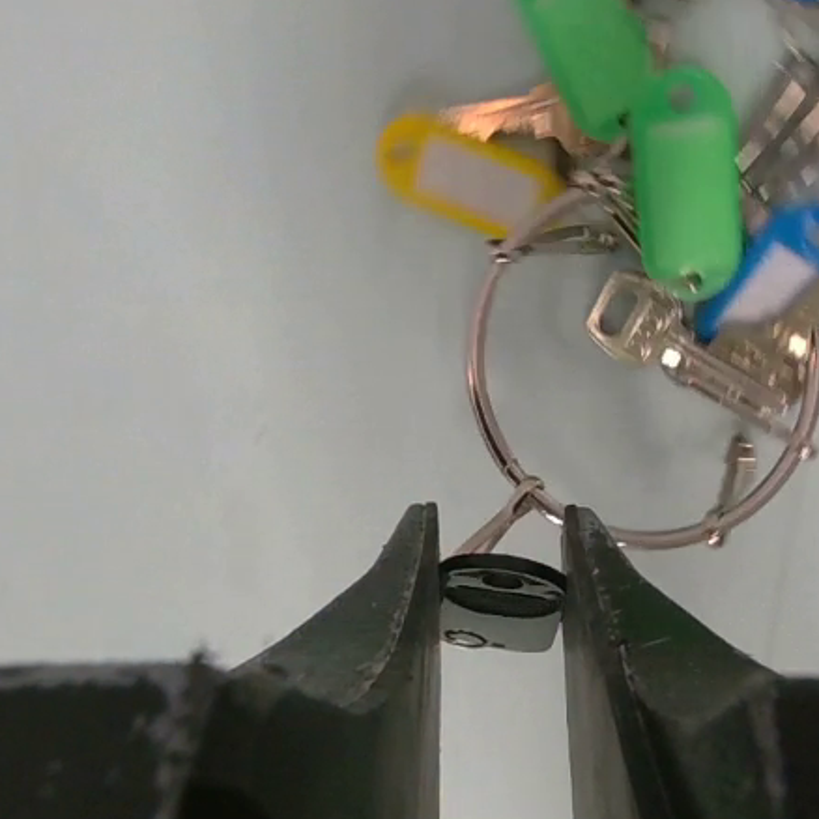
Would someone who claims the green key at x=586, y=27 lies left of the image centre be mistaken?
=> yes
Shifting the green key at x=586, y=27 which way, left or right in the camera view, would widen the horizontal gap between it and the yellow tag at x=455, y=174?
=> right
Sweeping your gaze down the frame from its upper edge, which would you notice first, the yellow tag at x=455, y=174 or the green key at x=586, y=27?
=> the green key
